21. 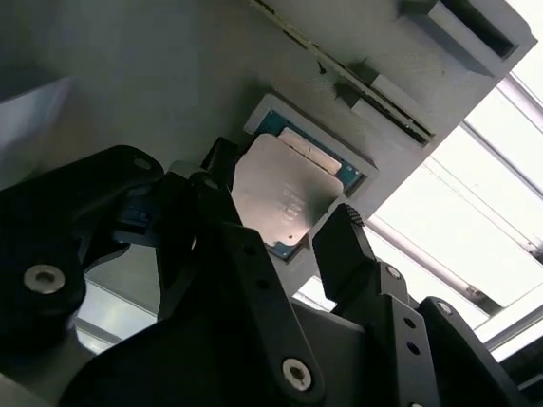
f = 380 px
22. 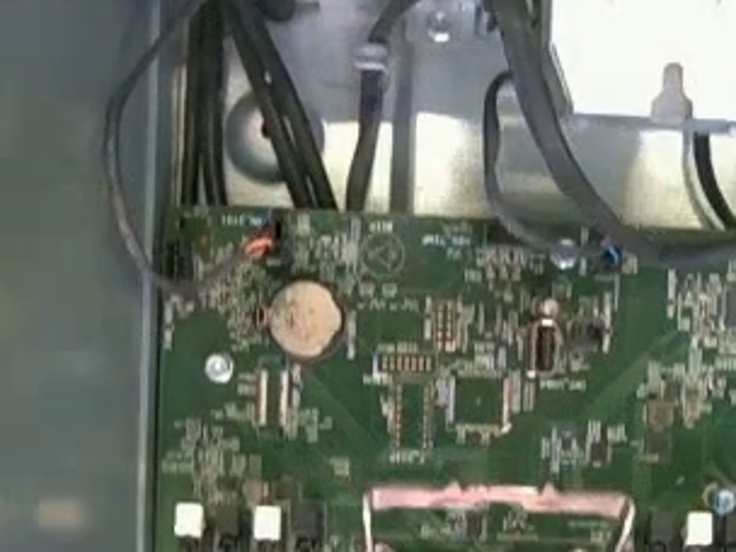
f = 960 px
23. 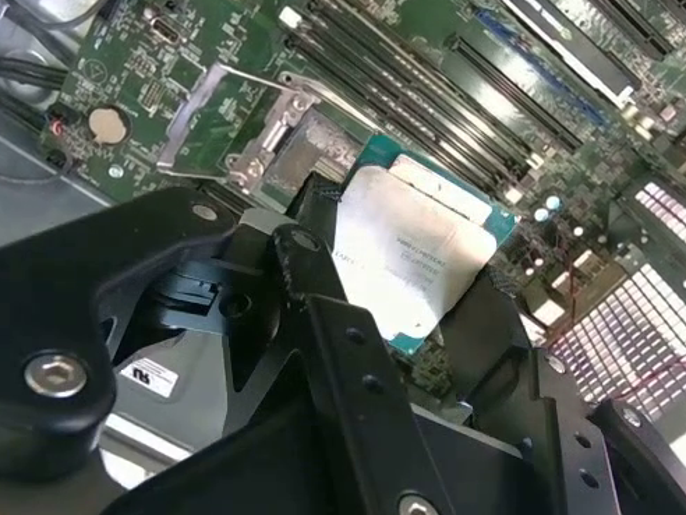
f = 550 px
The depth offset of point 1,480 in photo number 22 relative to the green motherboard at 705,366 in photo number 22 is -8.7 cm.
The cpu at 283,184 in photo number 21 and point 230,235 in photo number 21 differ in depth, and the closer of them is point 230,235 in photo number 21.
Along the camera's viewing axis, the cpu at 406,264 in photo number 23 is 14.8 cm out.
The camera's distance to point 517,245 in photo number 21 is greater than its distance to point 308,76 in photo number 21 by 4.8 cm.
